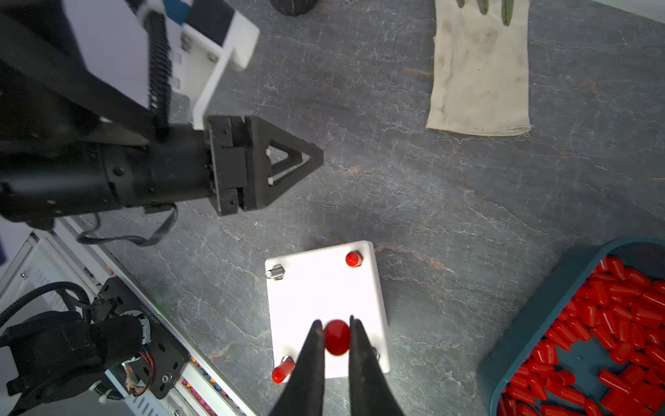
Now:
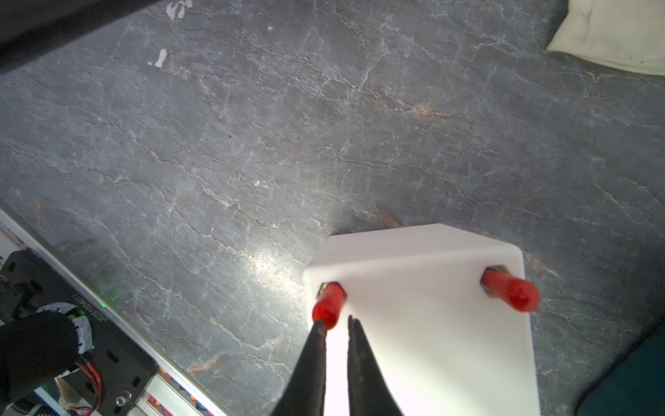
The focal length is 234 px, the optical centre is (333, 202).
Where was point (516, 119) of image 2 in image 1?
[413, 170]
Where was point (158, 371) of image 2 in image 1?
[190, 360]
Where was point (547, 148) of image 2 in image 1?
[435, 187]
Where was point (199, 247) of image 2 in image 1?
[220, 268]
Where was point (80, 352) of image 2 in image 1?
[143, 343]
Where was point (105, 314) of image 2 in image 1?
[159, 319]
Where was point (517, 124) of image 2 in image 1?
[414, 173]
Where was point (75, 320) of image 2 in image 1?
[141, 321]
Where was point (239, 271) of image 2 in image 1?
[244, 283]
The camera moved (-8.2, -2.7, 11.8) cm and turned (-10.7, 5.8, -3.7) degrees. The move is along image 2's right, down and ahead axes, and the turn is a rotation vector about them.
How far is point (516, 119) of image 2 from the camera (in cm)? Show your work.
Same point in image 1: (413, 170)
Lens distortion: small
Corrected for the turn = (413, 170) rotated by (10.7, -5.8, 3.7) degrees = (393, 130)
Shift in x = 393 - 516 = -123 px
Pixels from centre = 393 - 333 = 60 px
Depth = (focal length · move right - pixels from centre · move ahead) / shift = (234 · (-8.2) - 60 · 11.8) / (-123) = (-1918.8 - 708) / (-123) = -2626.8 / (-123) = 21.4 cm
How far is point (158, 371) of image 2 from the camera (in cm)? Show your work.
Same point in image 1: (190, 360)
Lens distortion: small, but non-square pixels can throw off triangulation
Depth by eye ≈ 24.8 cm
